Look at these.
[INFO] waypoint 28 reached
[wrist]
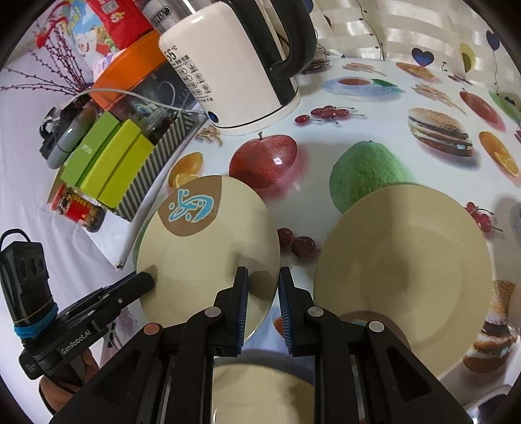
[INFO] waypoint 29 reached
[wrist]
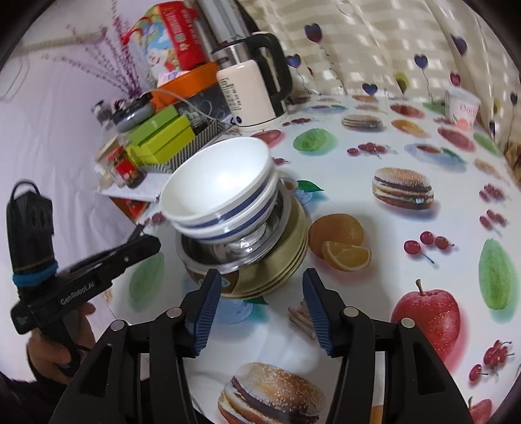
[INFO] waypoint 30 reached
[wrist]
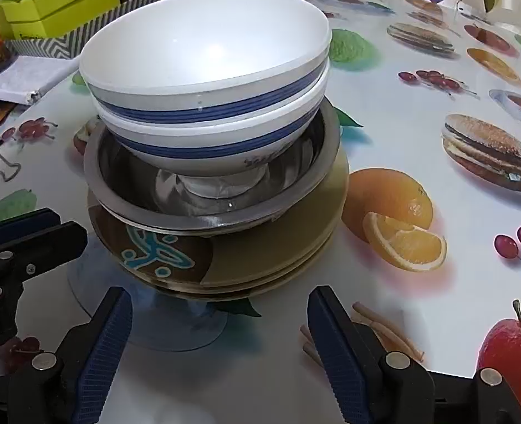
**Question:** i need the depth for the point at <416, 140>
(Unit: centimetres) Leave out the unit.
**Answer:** 24.4

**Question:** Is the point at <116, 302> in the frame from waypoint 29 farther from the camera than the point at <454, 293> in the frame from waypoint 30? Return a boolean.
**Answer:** True

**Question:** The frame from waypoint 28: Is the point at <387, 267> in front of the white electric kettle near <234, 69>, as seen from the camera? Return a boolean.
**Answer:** True

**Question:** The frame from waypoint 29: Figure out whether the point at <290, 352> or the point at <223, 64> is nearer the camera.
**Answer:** point at <290, 352>

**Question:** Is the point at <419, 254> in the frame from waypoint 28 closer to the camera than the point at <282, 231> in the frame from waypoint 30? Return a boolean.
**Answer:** True

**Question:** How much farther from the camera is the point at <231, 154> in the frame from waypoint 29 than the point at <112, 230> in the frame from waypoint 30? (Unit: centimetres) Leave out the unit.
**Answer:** 3.8

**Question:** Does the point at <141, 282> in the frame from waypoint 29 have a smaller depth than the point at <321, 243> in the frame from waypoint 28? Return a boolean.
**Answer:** False

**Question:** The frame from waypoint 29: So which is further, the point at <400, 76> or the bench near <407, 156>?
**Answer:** point at <400, 76>

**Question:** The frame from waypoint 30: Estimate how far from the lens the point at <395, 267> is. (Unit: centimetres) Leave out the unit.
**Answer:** 18.1

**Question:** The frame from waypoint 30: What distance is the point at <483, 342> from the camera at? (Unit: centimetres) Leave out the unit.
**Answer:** 14.9

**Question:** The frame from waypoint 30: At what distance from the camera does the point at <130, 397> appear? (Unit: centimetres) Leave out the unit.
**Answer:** 14.0

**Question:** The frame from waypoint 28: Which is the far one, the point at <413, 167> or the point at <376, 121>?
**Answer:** point at <376, 121>

